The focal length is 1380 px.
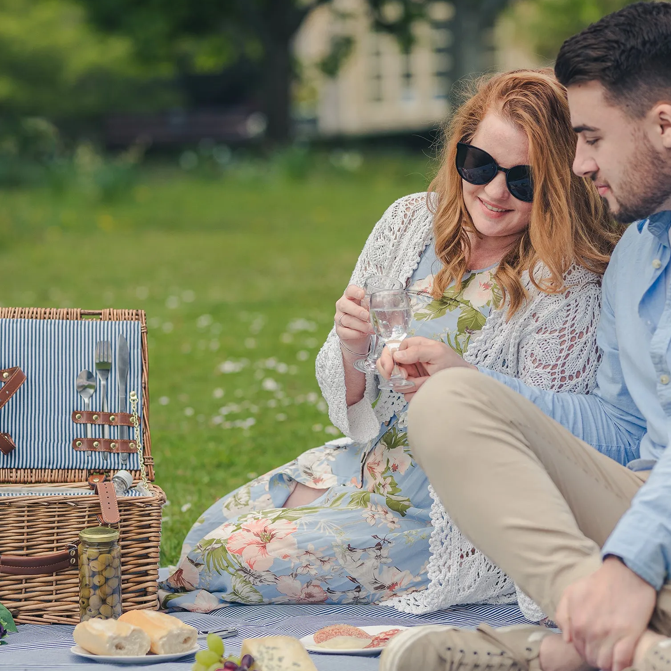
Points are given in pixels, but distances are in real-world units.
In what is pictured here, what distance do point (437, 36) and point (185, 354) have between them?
35141 millimetres

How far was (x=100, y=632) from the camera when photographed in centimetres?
344

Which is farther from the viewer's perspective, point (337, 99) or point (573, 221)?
point (337, 99)

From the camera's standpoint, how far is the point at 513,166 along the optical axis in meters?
3.70

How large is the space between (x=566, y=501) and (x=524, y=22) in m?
38.1

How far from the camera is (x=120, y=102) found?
131 feet

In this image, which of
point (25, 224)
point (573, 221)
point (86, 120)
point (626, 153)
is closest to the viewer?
point (626, 153)

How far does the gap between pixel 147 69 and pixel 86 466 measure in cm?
2793

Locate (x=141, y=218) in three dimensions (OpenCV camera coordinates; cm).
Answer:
(-226, -136, 1607)

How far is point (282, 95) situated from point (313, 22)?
2300 cm

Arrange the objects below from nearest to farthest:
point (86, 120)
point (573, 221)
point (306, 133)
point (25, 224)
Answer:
point (573, 221) < point (25, 224) < point (306, 133) < point (86, 120)

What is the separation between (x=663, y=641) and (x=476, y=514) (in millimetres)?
472

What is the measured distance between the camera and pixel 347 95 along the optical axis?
47.2m

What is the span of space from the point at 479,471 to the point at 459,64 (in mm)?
22515

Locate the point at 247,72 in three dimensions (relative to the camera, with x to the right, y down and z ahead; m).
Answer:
(-2.75, -8.22, 43.28)

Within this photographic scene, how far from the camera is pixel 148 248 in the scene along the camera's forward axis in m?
13.7

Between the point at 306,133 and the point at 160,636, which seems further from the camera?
the point at 306,133

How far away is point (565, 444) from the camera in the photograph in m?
3.15

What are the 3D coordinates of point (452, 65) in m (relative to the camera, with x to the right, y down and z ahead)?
(2.12, -4.88, 25.03)

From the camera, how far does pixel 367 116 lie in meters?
47.3

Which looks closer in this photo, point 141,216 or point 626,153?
point 626,153

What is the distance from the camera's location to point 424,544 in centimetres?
396

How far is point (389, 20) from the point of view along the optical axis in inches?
1179
